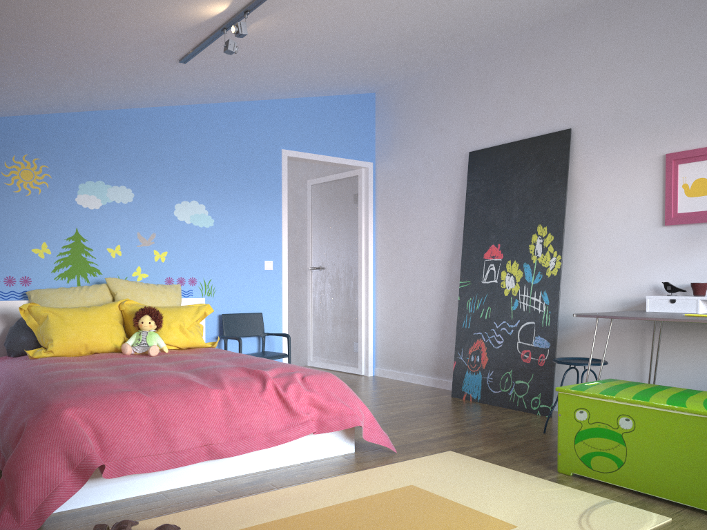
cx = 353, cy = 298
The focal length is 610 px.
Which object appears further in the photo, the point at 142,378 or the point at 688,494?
the point at 142,378

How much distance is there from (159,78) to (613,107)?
2983 millimetres

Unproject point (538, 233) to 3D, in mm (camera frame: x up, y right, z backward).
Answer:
(471, 1337, -4426)

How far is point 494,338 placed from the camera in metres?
4.67

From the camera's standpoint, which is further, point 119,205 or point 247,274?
point 247,274

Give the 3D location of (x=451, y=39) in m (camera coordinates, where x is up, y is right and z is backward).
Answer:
(1.87, 0.70, -4.41)

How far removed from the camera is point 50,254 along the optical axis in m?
4.37

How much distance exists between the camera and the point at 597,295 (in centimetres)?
417

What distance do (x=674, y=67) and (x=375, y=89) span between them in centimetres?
284

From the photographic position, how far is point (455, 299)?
17.2 ft

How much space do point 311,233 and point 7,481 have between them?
15.4 feet

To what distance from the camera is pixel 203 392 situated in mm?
2893

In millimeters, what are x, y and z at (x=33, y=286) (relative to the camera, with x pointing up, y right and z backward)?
(89, -2257, -4311)

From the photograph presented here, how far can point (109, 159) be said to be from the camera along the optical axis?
4.60 metres

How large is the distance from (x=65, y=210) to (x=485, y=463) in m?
3.39

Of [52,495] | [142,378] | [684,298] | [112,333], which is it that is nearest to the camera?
[52,495]

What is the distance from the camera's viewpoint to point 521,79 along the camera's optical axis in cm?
465

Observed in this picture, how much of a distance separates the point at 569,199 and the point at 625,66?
0.91 meters

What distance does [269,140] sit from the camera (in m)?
5.40

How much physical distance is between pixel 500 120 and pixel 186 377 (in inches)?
127

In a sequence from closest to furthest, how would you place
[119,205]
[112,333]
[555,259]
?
[112,333] → [555,259] → [119,205]

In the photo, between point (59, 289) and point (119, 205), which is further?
point (119, 205)

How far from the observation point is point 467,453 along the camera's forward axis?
3317 mm
